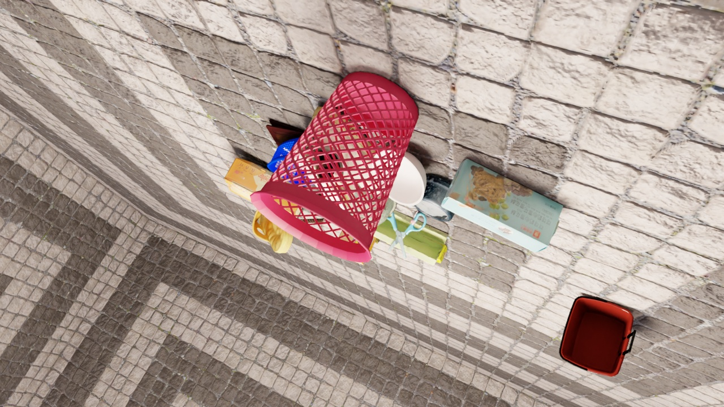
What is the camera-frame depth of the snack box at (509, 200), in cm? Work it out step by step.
Edges: (451, 181), (554, 231)
Physical size across the view: about 18.0 cm
Size in the image = sqrt((554 - 451)^2 + (231 - 181)^2) = 114 px
Focal length: about 520 px
Distance = focal length * physical size / size in the image = 520 * 18.0 / 114 = 82.1 cm
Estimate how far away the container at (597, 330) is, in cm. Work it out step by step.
Edges: (609, 301), (587, 370)
Physical size across the view: about 14.9 cm
Size in the image = sqrt((609 - 587)^2 + (370 - 301)^2) = 72 px
Distance = focal length * physical size / size in the image = 520 * 14.9 / 72 = 107.6 cm
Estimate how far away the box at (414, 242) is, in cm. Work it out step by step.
Edges: (379, 225), (444, 255)
Physical size across the view: about 16.6 cm
Size in the image = sqrt((444 - 379)^2 + (255 - 225)^2) = 72 px
Distance = focal length * physical size / size in the image = 520 * 16.6 / 72 = 119.9 cm
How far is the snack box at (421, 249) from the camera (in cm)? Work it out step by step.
Edges: (403, 240), (445, 252)
Physical size across the view: about 10.7 cm
Size in the image = sqrt((445 - 403)^2 + (252 - 240)^2) = 44 px
Distance = focal length * physical size / size in the image = 520 * 10.7 / 44 = 126.5 cm
